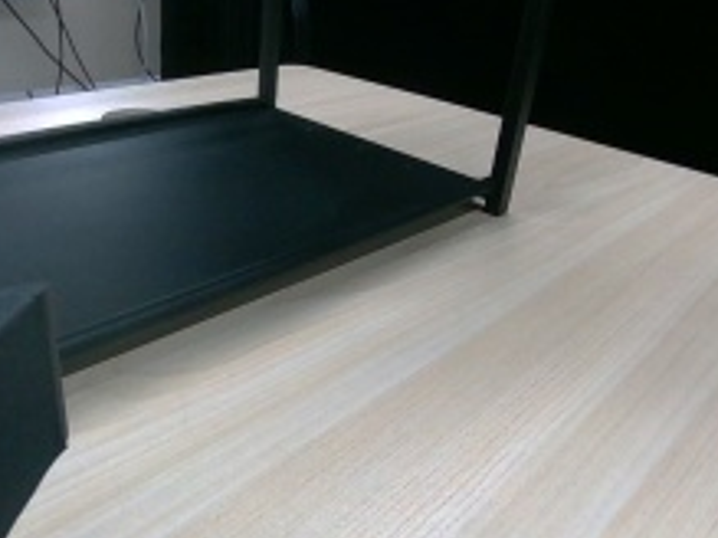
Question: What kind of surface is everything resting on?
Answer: A light wood-grain tabletop

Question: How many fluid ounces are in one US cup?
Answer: 8 fluid ounces

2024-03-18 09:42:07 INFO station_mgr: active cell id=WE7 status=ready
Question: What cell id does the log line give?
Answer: WE7

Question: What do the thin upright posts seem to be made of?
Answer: Dark painted metal

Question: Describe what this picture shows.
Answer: A low, flat black tray or shelf with upright posts at its corners sits on a pale wood-grain table, with a dark background and some loose cables at the upper left.

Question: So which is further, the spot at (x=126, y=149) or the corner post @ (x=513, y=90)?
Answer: The spot at (x=126, y=149) sits farther back.

